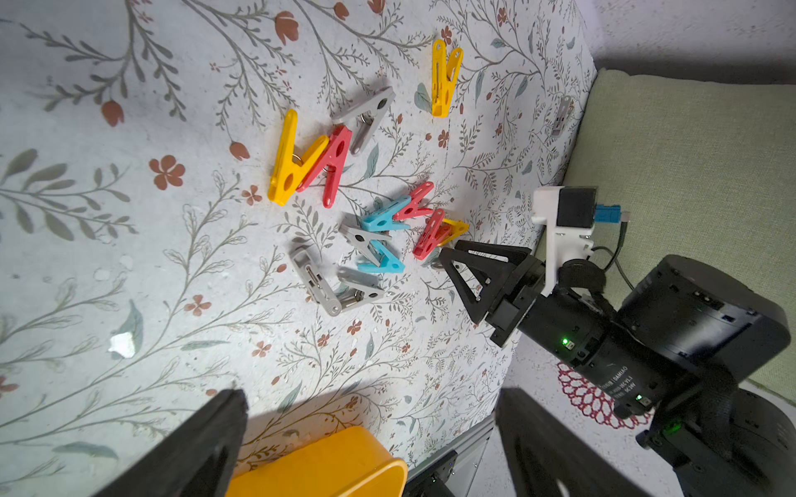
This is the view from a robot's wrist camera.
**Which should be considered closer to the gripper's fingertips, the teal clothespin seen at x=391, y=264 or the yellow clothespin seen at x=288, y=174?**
The yellow clothespin

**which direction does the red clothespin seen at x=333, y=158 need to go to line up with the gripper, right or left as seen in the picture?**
Right

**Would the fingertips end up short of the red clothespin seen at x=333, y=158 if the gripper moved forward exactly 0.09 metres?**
Yes

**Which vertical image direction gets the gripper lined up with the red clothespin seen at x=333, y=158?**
Up

